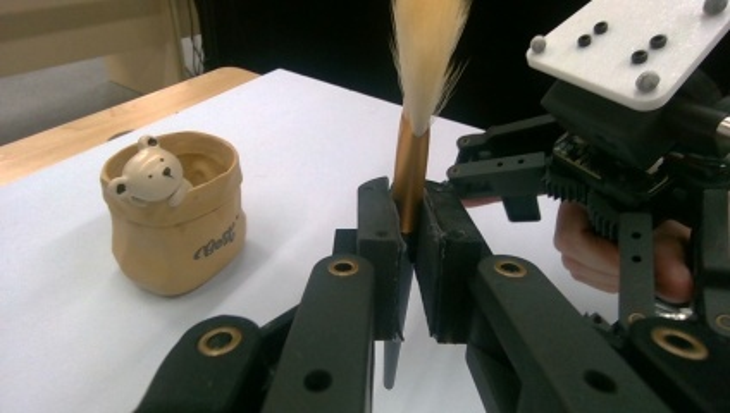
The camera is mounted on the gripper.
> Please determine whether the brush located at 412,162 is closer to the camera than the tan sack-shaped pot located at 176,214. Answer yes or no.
Yes.
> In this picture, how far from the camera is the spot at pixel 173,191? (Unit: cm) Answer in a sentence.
Relative to the camera, the spot at pixel 173,191 sits at a depth of 19 centimeters.
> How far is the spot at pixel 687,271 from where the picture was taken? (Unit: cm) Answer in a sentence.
The picture puts the spot at pixel 687,271 at a depth of 14 centimeters.
